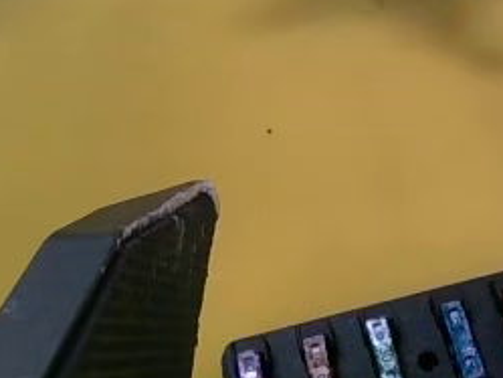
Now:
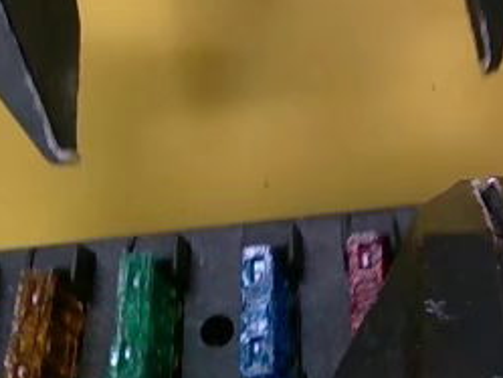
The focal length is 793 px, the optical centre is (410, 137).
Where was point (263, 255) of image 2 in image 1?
[457, 307]
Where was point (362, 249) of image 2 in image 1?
out of view
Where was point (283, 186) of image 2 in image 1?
[416, 267]
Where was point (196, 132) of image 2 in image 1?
[340, 237]
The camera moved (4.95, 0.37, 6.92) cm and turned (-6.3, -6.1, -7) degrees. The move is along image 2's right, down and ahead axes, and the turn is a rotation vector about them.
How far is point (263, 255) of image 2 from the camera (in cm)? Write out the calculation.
Match in image 1: (457, 307)
Lens distortion: small
Corrected for the turn = (457, 307) rotated by (6.3, 6.1, 7) degrees = (525, 229)
Disparity in x = 525 - 263 = 262 px
Pixels from centre = 525 - 410 = 115 px
Depth = (focal length * move right - pixels from centre * move ahead) / disparity = (793 * 4.95 - 115 * 6.92) / 262 = (3925.35 - 795.8) / 262 = 3129.55 / 262 = 11.9 cm
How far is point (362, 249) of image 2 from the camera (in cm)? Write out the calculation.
Match in image 1: out of view, so can't triangulate
Depth by eye ~ 12.3 cm
